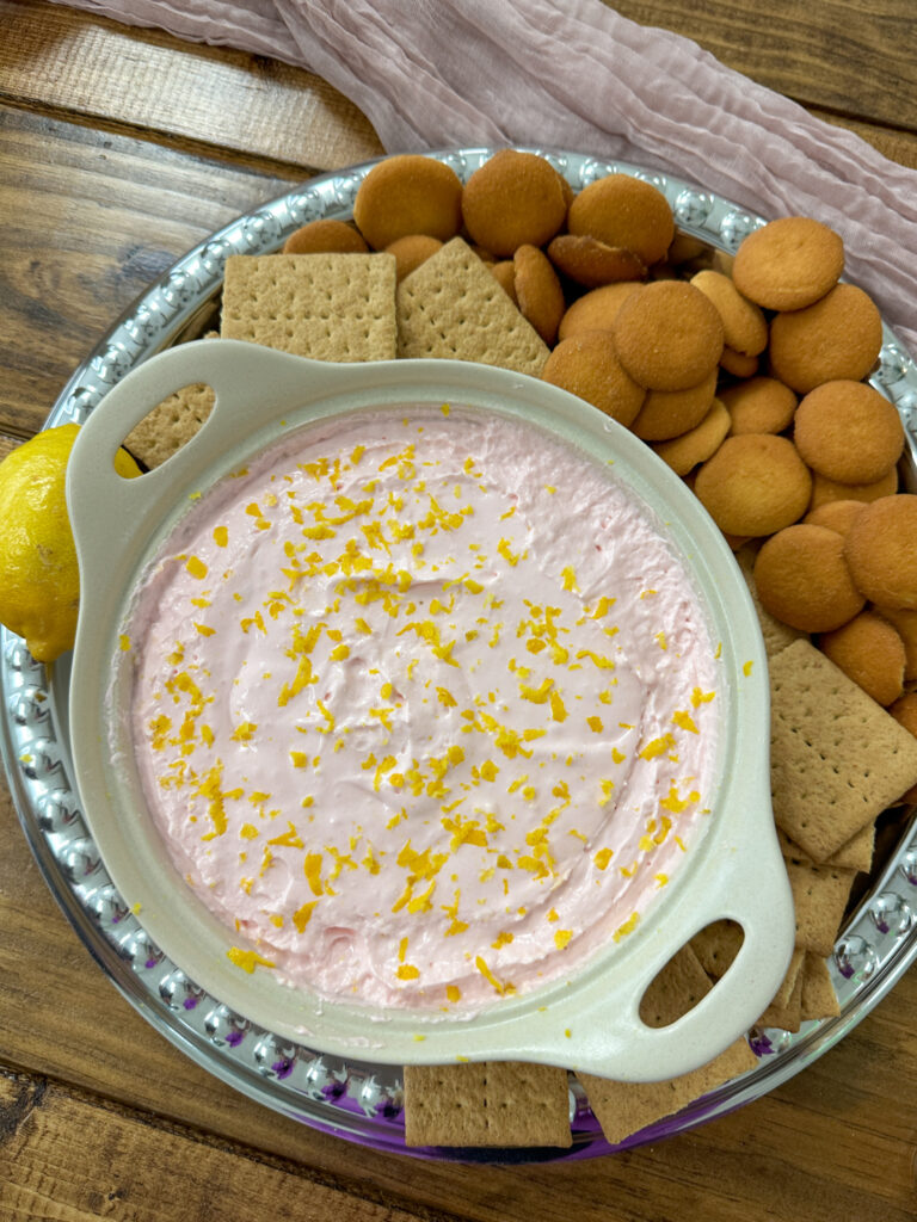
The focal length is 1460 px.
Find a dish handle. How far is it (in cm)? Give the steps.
Location: (730, 1001)
Endpoints: (601, 1074), (779, 850)
Apparent size = sqrt((779 - 601)**2 + (1074 - 850)**2) = 286 px
Physical size ~ 9.0 cm
Depth = focal length * physical size / apparent size = 1460 * 9.0 / 286 = 45.9 cm
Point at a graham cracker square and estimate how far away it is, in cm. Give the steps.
Location: (313, 304)
Endpoints: (222, 295), (394, 312)
Apparent size = sqrt((394 - 222)**2 + (312 - 295)**2) = 173 px
Physical size ~ 6.4 cm
Depth = focal length * physical size / apparent size = 1460 * 6.4 / 173 = 54.0 cm
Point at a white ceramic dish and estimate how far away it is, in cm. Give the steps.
Location: (521, 1019)
Endpoints: (105, 402), (734, 1037)
Apparent size = sqrt((734 - 105)**2 + (1037 - 402)**2) = 894 px
Physical size ~ 29.6 cm
Depth = focal length * physical size / apparent size = 1460 * 29.6 / 894 = 48.3 cm
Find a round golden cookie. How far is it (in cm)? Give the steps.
Location: (806, 579)
Endpoints: (773, 536), (842, 624)
Apparent size = sqrt((842 - 773)**2 + (624 - 536)**2) = 112 px
Physical size ~ 4.1 cm
Depth = focal length * physical size / apparent size = 1460 * 4.1 / 112 = 53.4 cm
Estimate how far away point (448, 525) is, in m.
0.497
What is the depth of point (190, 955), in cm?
48.4
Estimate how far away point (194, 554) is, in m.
0.504
